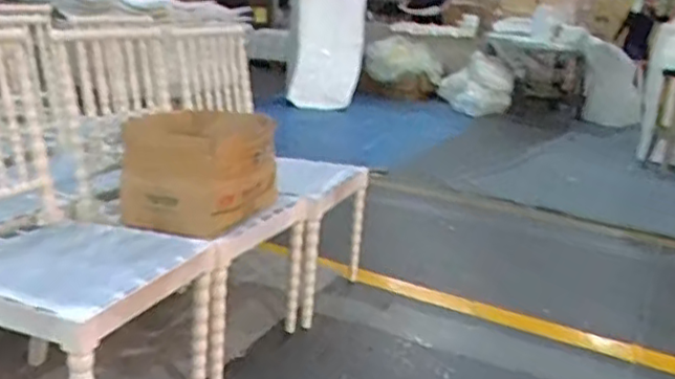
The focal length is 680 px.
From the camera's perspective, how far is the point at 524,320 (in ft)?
7.394

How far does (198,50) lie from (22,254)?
92.2 centimetres

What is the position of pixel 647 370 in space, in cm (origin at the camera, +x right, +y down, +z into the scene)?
(91.1, 53.2, 200.9)

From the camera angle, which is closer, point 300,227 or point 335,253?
point 300,227

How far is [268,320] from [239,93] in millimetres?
797

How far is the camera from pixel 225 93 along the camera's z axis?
2.330m

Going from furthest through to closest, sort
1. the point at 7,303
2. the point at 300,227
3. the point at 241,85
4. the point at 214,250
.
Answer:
1. the point at 241,85
2. the point at 300,227
3. the point at 214,250
4. the point at 7,303

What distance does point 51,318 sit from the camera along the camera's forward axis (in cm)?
119.7

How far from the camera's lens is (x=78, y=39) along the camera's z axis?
2030 mm

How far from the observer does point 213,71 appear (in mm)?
2254

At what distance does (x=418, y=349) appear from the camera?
209.5 cm

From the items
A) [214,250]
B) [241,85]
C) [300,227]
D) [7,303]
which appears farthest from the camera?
[241,85]

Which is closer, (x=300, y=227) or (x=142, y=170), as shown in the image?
(x=142, y=170)

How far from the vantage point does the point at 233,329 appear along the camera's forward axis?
1.952 meters

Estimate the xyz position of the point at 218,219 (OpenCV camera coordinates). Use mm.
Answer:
(-290, 73, 1665)

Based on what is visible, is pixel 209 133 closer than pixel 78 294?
No

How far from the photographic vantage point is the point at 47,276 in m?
1.395

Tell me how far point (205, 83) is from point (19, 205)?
73.5cm

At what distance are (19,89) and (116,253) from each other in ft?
1.605

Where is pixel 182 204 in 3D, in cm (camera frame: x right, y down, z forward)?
(-37.2, 3.7, 164.3)

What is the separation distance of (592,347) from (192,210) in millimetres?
1368

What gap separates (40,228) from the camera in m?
1.678

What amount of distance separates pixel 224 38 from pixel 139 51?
0.329 m
